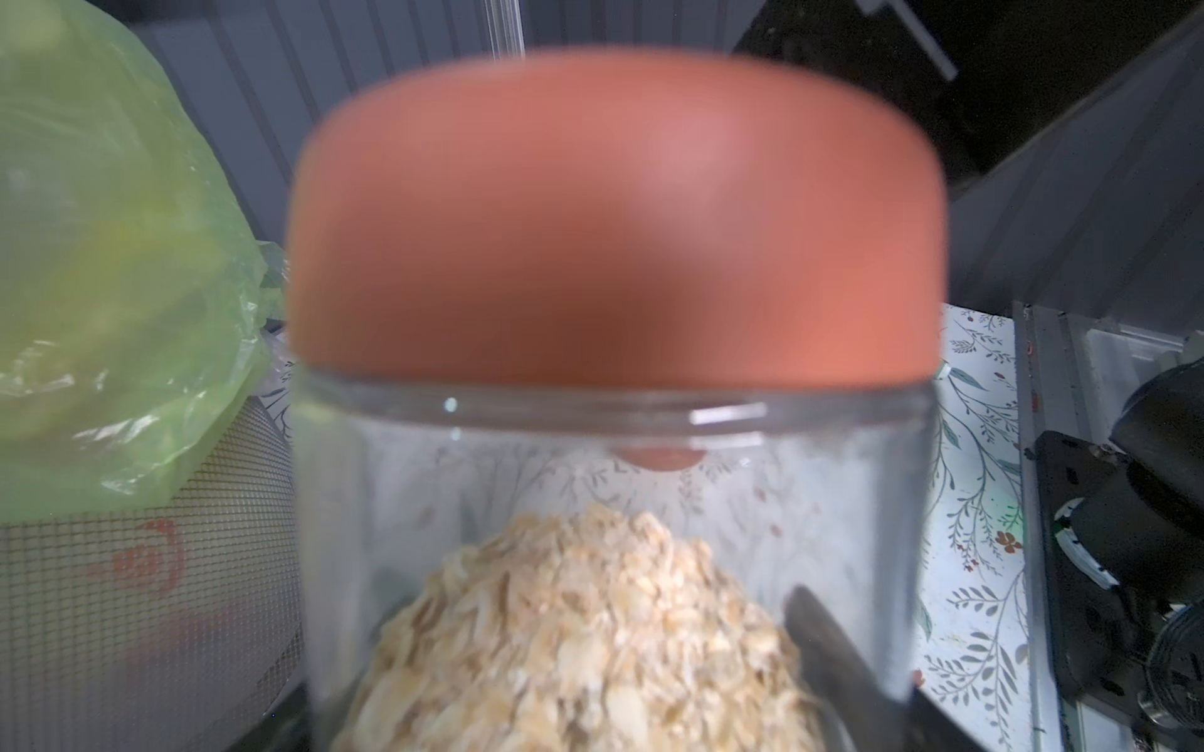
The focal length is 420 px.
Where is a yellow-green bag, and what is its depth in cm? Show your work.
Position in the image: (135, 301)
Endpoints: (139, 42), (139, 507)
Size in pixels = 507 - 42 = 465 px
Real size ≈ 15.9 cm
Distance = focal length × real size / size in pixels = 420 × 15.9 / 465 = 14.4 cm
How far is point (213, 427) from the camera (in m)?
0.158
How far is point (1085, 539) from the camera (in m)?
0.269
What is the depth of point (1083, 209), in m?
0.422
